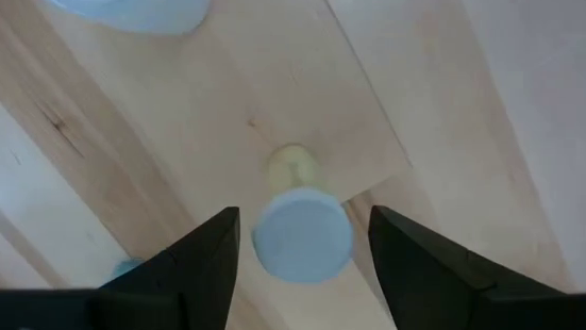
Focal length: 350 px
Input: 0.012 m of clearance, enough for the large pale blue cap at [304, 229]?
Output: No
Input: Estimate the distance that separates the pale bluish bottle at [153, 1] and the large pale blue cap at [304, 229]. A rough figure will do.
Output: Around 0.07 m
